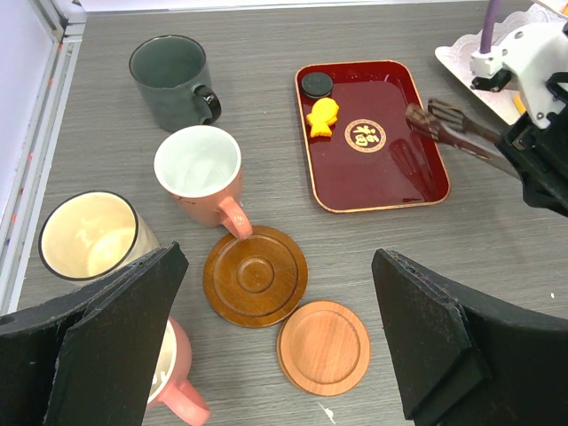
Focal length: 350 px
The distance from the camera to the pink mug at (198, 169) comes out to 0.38 meters.
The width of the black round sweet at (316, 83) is 0.04 meters.
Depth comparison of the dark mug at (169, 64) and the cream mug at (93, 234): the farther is the dark mug.
